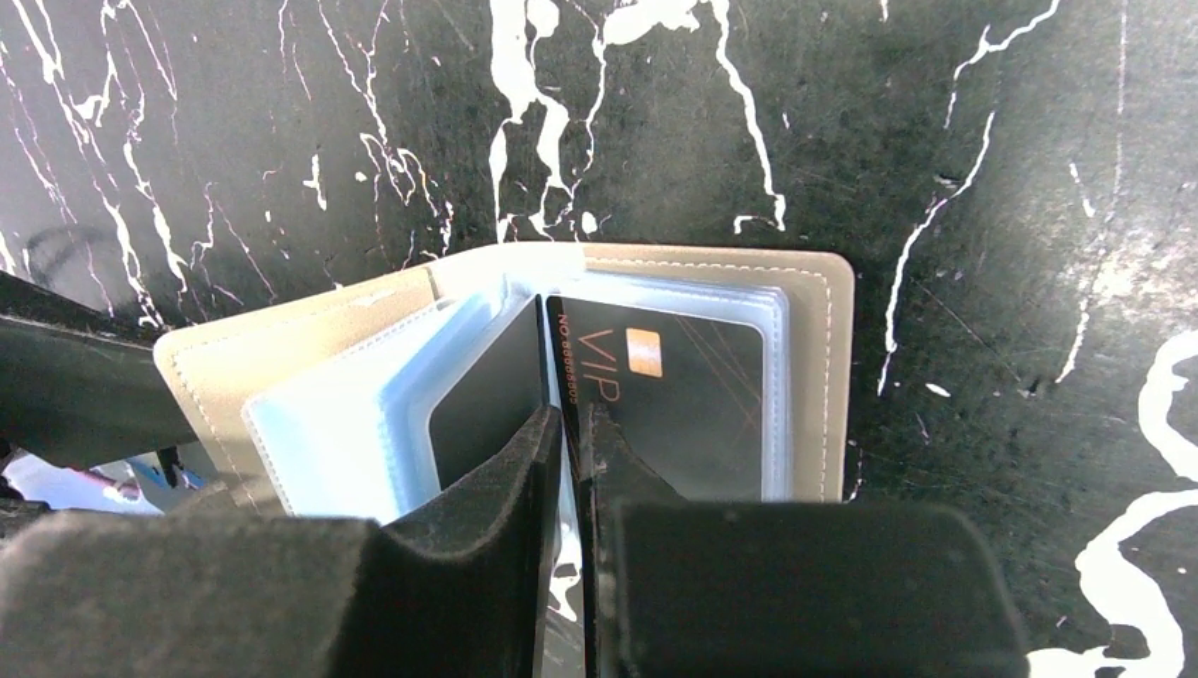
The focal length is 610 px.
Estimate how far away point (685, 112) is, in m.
0.118
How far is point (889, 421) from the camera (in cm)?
12.5
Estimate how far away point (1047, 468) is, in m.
0.114
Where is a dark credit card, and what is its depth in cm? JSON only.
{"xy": [667, 366], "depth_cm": 13.9}
